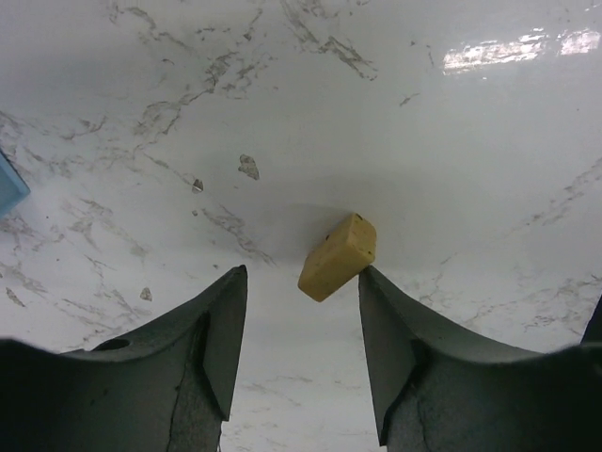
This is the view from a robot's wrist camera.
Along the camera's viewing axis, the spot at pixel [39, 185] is 0.164m out.
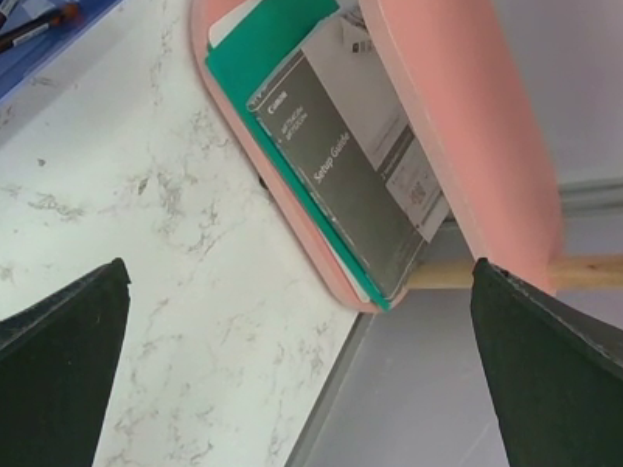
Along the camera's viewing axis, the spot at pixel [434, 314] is 0.710m out.
